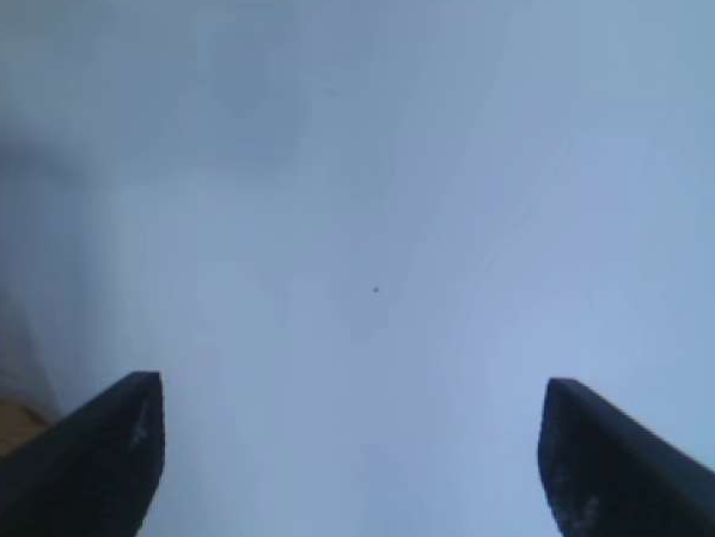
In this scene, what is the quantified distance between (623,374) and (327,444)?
0.470 feet

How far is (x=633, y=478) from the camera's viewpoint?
0.293 feet

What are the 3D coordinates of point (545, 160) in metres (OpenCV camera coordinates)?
(0.087, -0.050, 0.285)

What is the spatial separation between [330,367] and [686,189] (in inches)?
7.34

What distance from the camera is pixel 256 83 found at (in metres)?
0.274

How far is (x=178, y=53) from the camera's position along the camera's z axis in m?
0.271

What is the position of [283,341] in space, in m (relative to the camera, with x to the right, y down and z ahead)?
(-0.034, 0.034, 0.283)

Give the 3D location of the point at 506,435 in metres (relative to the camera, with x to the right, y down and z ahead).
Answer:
(0.070, 0.079, 0.291)

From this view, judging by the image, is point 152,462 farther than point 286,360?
No

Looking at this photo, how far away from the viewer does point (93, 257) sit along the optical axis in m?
0.275

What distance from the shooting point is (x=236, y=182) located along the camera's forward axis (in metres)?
0.277

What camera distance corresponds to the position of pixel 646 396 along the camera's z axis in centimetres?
29.5

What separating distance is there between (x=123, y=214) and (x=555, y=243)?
0.198 meters

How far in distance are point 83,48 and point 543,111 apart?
208 mm

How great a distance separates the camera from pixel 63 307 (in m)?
0.276

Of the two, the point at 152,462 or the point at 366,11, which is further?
the point at 366,11

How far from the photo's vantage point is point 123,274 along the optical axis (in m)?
0.277

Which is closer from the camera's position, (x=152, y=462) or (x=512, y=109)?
(x=152, y=462)

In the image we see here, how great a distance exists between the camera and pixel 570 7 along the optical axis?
0.921 ft

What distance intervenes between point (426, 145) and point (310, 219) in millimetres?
63

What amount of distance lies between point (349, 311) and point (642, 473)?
20.2 centimetres
